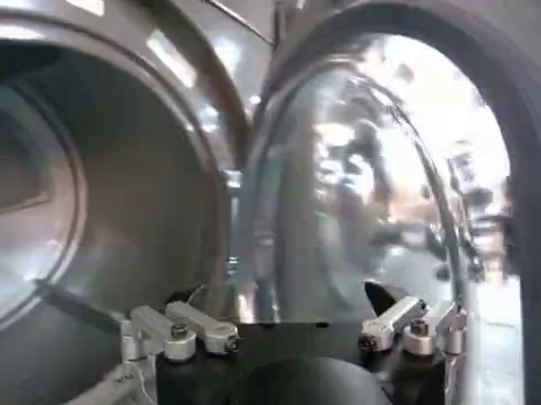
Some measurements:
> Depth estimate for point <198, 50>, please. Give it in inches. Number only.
18.5
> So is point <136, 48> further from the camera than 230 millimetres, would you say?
yes
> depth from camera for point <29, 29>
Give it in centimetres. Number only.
32.9
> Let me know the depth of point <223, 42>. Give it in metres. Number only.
0.501
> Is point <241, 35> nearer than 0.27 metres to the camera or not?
no
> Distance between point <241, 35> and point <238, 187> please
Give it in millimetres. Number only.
223
